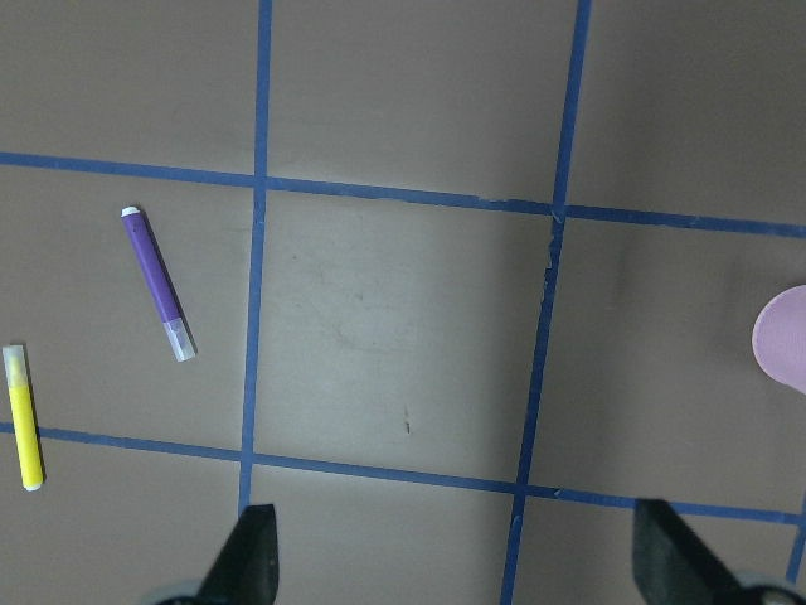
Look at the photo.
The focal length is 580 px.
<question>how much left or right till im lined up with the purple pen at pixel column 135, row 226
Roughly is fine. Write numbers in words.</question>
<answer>twenty-three centimetres to the left</answer>
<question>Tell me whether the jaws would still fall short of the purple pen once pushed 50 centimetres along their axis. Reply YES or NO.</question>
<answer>NO</answer>
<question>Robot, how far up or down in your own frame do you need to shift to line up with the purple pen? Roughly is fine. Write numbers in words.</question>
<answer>nine centimetres up</answer>
